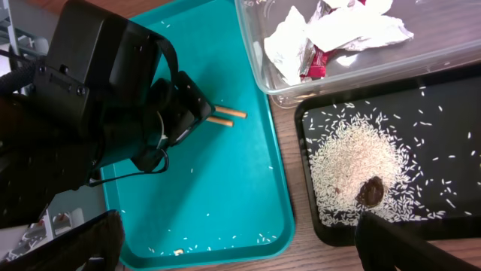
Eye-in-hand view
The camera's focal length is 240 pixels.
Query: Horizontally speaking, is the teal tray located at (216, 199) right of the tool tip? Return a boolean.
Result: false
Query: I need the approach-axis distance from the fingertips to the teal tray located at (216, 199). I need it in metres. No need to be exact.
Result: Around 0.23m to go.
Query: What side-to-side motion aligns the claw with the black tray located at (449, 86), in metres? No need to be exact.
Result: Around 0.26m to the right.
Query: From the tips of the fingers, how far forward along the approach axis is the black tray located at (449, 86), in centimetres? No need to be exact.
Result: It's 23cm.
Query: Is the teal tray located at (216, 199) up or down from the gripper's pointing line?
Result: Move the gripper down.
